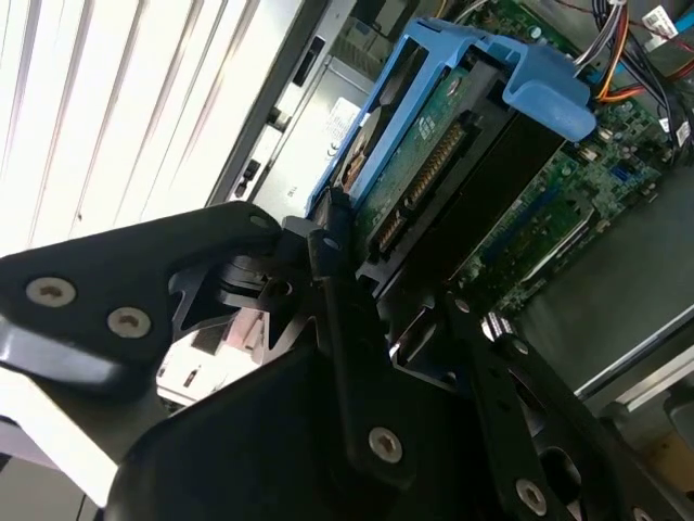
1. Compute the depth of the spot at 490,73 in camera coordinates. A rough figure will do.
4 inches
2. Which sits in front relative to the camera, the spot at 524,427 or the disk at 429,162?
the spot at 524,427
3. I'd like to know which is nearer the camera: the spot at 178,15 or the spot at 77,383.
the spot at 77,383
4. Report the depth value at the spot at 470,369. A rough figure will do.
4 inches
